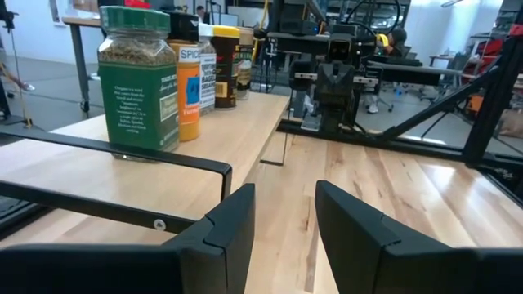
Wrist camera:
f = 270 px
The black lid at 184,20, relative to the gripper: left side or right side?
Left.
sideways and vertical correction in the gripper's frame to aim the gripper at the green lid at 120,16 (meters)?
0.101 meters left / 0.078 meters up.
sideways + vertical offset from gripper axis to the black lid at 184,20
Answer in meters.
0.075 meters left / 0.081 meters up.
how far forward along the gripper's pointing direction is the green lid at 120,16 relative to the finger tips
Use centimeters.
8.8 centimeters.
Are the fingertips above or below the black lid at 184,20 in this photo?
Below.
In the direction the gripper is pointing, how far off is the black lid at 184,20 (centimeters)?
14.0 centimeters.
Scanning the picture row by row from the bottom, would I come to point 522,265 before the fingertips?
Yes.
